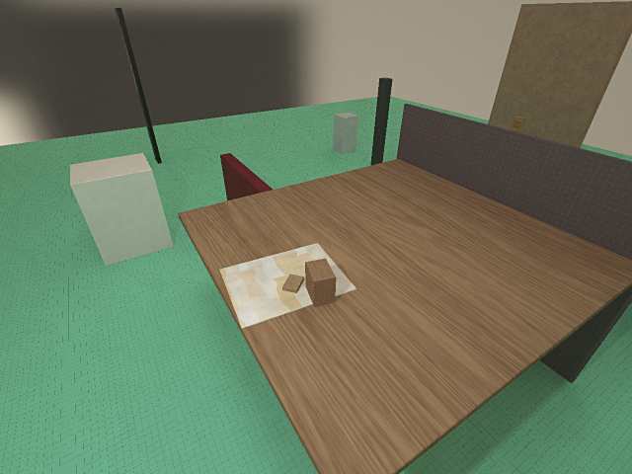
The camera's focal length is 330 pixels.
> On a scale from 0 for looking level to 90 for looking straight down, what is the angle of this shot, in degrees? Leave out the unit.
33
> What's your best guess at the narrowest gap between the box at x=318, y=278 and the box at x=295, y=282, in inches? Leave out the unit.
0.5
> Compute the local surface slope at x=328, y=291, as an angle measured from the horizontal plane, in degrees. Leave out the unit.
90
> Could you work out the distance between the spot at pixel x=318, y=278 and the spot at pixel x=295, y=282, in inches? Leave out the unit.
4.9
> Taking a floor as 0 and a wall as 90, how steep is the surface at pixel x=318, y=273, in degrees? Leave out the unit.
0
